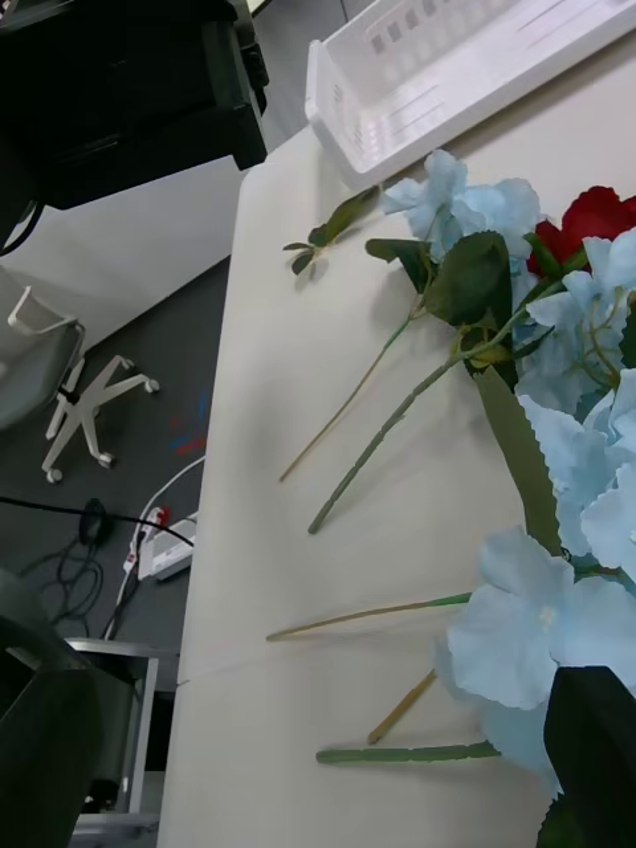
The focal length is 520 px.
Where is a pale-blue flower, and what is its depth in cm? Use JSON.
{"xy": [440, 210], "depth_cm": 37.9}
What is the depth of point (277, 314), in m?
0.61
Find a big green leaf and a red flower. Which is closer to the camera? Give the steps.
Big green leaf: at (509, 422), depth ≈ 17.8 cm
Red flower: at (596, 210), depth ≈ 31.8 cm
Depths: 17.8 < 31.8
Answer: big green leaf
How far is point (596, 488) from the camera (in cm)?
18.6
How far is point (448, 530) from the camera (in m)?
0.33
